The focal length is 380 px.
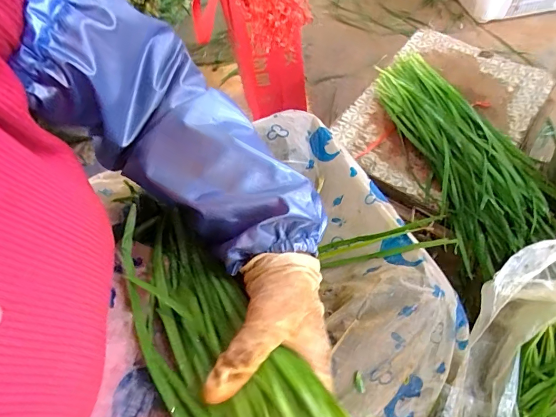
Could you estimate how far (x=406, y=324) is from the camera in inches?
13.14

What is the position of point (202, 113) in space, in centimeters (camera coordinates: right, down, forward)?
(-5.8, -7.4, 30.7)

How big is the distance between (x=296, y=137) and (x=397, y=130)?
28.8cm

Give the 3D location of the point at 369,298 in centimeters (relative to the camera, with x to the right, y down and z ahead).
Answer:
(8.6, 8.4, 34.5)

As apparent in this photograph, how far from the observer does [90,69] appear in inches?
9.51

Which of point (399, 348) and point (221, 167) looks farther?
point (399, 348)

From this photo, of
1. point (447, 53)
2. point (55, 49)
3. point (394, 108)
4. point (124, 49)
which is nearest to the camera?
point (55, 49)

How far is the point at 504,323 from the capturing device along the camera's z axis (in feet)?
1.346

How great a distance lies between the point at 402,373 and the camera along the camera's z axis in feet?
1.086

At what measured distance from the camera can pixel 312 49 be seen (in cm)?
122.3

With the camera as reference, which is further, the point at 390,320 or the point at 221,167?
the point at 390,320

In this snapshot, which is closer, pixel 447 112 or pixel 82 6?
pixel 82 6

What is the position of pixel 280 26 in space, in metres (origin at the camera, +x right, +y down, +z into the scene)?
(0.007, -0.338, 0.721)

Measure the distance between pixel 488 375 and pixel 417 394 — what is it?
0.105 meters

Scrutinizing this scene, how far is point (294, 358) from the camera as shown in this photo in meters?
0.251

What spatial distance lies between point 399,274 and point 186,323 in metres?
0.204

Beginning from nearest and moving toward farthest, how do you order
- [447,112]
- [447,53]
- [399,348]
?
[399,348]
[447,112]
[447,53]

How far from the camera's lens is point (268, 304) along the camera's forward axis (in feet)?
0.835

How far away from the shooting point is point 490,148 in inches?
22.98

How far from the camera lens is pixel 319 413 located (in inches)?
8.47

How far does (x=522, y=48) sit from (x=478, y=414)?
1.105 m

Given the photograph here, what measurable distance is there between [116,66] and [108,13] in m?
0.031

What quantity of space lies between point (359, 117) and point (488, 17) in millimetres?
844
